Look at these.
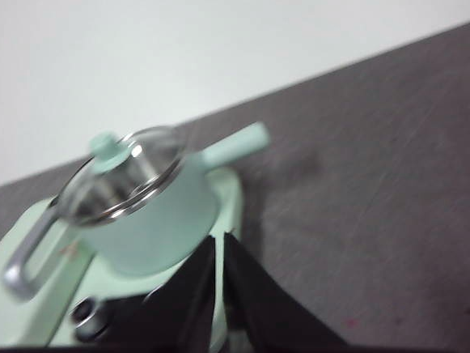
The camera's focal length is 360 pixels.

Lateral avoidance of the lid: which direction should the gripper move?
Right.

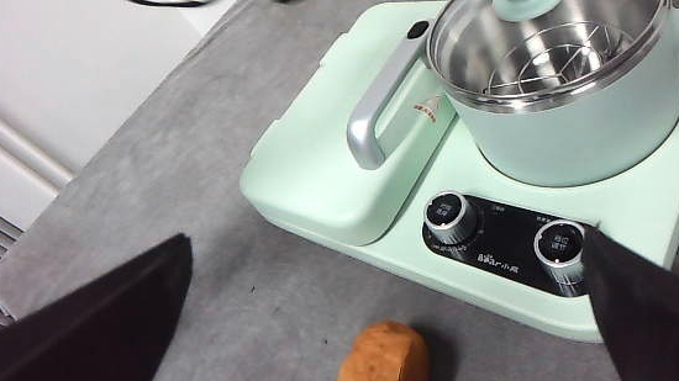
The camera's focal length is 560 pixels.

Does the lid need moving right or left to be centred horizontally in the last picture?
Left.

